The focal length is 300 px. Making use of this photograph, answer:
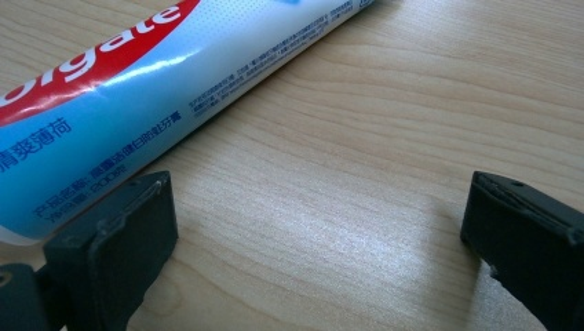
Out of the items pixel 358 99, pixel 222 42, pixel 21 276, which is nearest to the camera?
pixel 21 276

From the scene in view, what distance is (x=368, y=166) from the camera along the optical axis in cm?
11.0

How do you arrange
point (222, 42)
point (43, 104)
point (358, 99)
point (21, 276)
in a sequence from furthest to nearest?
1. point (358, 99)
2. point (222, 42)
3. point (43, 104)
4. point (21, 276)

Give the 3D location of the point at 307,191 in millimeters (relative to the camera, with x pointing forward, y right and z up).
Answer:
(106, 6, -9)

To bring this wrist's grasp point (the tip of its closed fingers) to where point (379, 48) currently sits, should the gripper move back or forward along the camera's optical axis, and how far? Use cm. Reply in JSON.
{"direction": "forward", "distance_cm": 2.4}

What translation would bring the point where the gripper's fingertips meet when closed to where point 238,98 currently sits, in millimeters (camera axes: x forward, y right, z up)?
(11, -31, 34)

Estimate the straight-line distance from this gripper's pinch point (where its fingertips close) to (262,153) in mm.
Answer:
22

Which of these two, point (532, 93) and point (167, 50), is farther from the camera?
point (532, 93)

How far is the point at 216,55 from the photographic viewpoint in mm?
98

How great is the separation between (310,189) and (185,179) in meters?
0.045

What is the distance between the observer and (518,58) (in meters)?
0.133

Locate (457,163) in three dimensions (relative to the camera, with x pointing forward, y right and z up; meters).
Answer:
(0.110, 0.062, 0.001)

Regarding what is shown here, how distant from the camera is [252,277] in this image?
0.093m

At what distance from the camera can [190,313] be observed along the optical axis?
8.9 centimetres

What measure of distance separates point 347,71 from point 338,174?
0.164ft

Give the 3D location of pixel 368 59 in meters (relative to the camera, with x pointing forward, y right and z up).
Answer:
(0.133, 0.034, 0.047)

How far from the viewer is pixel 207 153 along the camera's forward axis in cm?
11.3

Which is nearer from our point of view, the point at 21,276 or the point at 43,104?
the point at 21,276

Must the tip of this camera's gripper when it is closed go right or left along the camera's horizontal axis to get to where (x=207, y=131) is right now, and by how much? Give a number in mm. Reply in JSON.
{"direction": "left", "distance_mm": 42}

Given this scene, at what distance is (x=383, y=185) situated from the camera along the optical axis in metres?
0.107

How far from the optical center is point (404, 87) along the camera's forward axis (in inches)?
4.97

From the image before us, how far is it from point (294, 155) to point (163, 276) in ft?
0.195

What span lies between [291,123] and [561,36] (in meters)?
0.134

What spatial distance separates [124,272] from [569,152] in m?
0.150

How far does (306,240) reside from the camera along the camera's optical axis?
98 mm

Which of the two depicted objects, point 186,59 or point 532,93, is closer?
point 186,59

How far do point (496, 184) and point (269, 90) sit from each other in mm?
87
